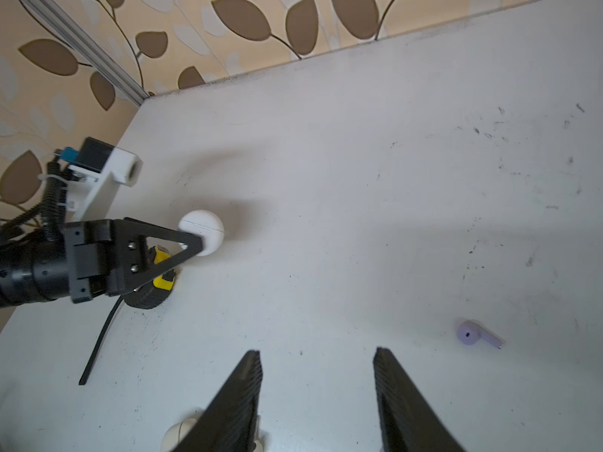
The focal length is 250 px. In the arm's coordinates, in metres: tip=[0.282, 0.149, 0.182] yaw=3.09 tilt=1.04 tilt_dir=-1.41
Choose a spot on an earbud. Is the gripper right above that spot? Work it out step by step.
Earbud: at (470, 332)
Spot straight below the gripper: (378, 374)
Offset right in the image ≈ 0.083 m
Offset up in the image ≈ 0.028 m
Image right, in the arm's axes = (cos(yaw), sin(yaw)) = (cos(3.09), sin(3.09)) = (-0.999, 0.052)
Image up, in the arm's axes = (-sin(yaw), cos(yaw)) = (-0.052, -0.999)
Move = offset right * image right + offset up * image up = 0.083 * (-0.999, 0.052) + 0.028 * (-0.052, -0.999) = (-0.084, -0.024) m
Goal = tip + move = (0.282, 0.149) + (-0.084, -0.024) = (0.198, 0.125) m
Length of the move = sqrt((-0.084)^2 + (-0.024)^2) = 0.087 m
Lined up (within 0.02 m)? 0.087 >= 0.02, so no
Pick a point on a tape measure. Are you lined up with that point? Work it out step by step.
Tape measure: at (150, 294)
Spot straight below the gripper: (378, 374)
Offset right in the image ≈ -0.290 m
Offset up in the image ≈ 0.091 m
Image right, in the arm's axes = (cos(yaw), sin(yaw)) = (cos(3.09), sin(3.09)) = (-0.999, 0.052)
Image up, in the arm's axes = (-sin(yaw), cos(yaw)) = (-0.052, -0.999)
Move = offset right * image right + offset up * image up = -0.290 * (-0.999, 0.052) + 0.091 * (-0.052, -0.999) = (0.285, -0.106) m
Goal = tip + move = (0.282, 0.149) + (0.285, -0.106) = (0.567, 0.043) m
Length of the move = sqrt(0.285^2 + (-0.106)^2) = 0.304 m
Lined up (within 0.02 m)? 0.304 >= 0.02, so no
